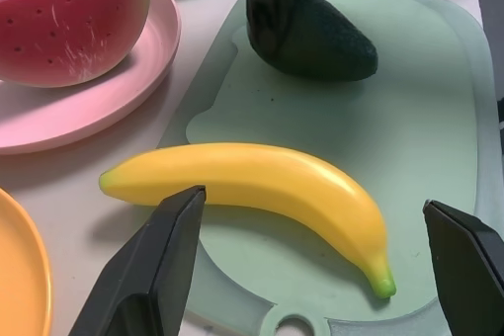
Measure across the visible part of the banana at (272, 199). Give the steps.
Real span ≈ 13.1 cm
Opposite edges: (147, 152), (387, 242)
Span in the image = sqrt((387 - 147)^2 + (242 - 152)^2) = 256 px
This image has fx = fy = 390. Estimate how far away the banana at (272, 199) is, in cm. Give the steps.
Depth = focal length * real span / span in the image = 390 * 13.1 / 256 = 20.0 cm
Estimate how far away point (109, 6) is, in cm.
24.5
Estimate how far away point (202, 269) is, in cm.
20.4
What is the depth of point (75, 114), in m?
0.25
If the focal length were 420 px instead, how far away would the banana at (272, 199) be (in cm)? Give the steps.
Depth = focal length * real span / span in the image = 420 * 13.1 / 256 = 21.5 cm
